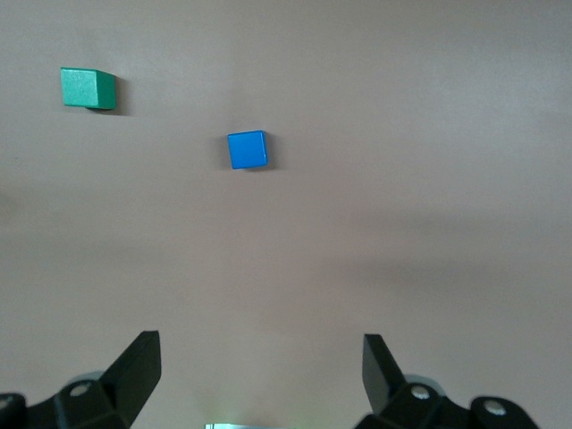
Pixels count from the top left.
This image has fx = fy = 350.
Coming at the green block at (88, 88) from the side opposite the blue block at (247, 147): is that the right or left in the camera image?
left
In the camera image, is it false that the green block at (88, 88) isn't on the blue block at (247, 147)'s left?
yes
